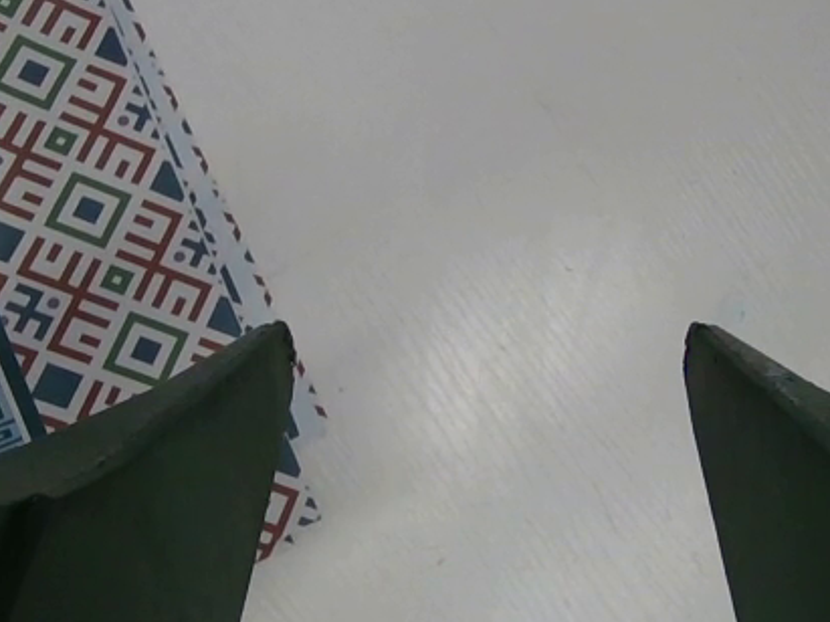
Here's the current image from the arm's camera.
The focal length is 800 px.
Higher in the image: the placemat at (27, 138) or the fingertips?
The placemat at (27, 138)
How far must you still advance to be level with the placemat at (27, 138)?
Approx. 0.154 m
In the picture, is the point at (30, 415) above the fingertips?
No
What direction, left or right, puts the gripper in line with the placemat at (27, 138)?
Left
